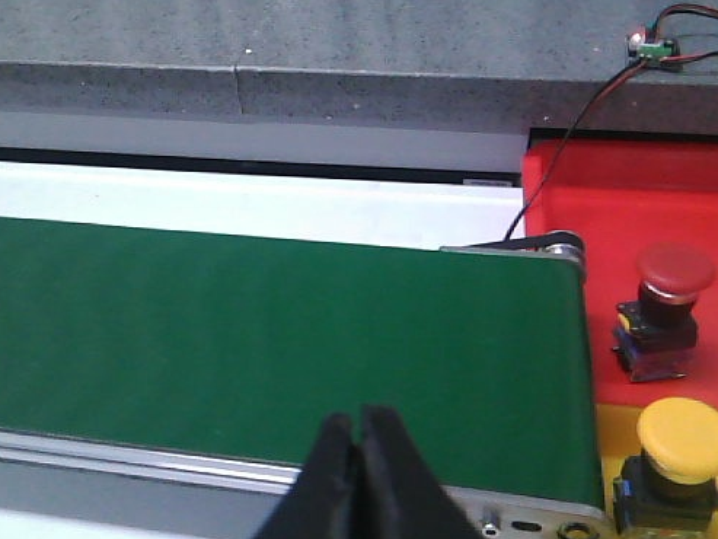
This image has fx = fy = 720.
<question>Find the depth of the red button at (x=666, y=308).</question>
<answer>37.7 centimeters</answer>
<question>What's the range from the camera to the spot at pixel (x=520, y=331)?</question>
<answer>35.3 centimeters</answer>
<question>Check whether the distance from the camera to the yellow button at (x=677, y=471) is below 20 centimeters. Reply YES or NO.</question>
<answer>NO</answer>
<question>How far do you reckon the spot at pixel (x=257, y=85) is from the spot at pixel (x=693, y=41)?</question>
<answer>32.0 centimeters</answer>
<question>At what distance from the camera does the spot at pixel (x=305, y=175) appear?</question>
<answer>60.2 centimeters</answer>
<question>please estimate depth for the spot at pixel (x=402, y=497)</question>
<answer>8.5 centimeters</answer>
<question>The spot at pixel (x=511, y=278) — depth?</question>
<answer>38.1 centimeters</answer>
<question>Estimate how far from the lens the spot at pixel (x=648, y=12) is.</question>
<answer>58.3 centimeters</answer>
